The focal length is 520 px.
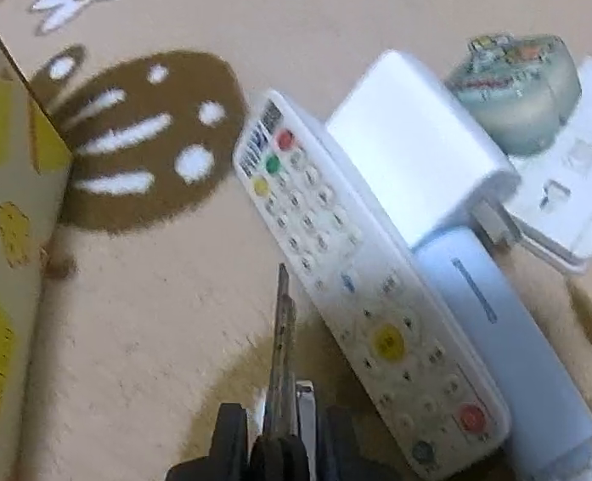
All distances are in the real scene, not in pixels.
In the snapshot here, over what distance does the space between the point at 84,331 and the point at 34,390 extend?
32 millimetres

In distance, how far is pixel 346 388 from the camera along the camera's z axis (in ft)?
0.545

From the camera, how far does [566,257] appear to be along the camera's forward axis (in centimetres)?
16.7

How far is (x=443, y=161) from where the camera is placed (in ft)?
0.530

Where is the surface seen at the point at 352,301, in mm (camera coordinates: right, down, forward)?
(18, 19, 164)

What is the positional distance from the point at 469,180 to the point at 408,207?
2.2cm

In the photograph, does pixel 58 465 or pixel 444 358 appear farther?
pixel 58 465

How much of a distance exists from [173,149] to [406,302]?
0.433 feet

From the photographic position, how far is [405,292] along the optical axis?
148 millimetres

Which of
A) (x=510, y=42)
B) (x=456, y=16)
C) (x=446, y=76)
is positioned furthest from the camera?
(x=456, y=16)

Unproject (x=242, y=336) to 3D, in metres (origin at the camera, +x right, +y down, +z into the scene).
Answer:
(-0.019, 0.033, 0.179)

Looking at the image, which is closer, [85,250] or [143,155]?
[85,250]

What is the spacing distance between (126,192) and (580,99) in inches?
7.89

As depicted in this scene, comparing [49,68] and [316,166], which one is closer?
[316,166]

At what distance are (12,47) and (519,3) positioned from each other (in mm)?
330

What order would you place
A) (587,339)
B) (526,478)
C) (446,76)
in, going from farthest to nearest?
(446,76), (587,339), (526,478)

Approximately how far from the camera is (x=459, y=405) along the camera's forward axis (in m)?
0.134

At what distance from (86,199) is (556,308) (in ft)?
0.654

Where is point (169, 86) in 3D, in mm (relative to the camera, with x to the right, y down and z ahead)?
(-63, -78, 251)

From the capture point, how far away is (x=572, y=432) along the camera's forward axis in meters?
0.123

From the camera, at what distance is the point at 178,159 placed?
0.739 ft

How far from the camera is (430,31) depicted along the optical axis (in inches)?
9.78

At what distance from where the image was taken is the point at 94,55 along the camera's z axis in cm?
28.0
